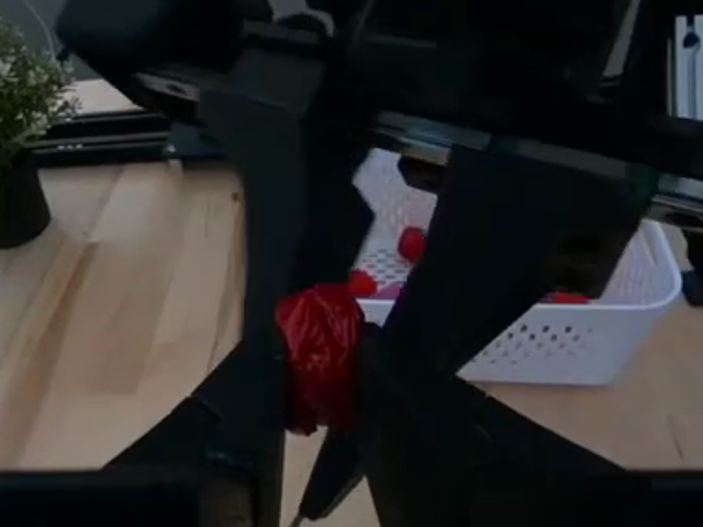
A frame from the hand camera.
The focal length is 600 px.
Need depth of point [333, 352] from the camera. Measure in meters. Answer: About 0.103 meters.
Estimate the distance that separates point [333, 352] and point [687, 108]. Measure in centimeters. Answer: About 46.9 centimeters.
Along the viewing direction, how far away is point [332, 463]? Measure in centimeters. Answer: About 13.3 centimeters.
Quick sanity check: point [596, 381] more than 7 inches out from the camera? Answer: Yes.
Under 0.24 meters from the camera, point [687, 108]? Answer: No.
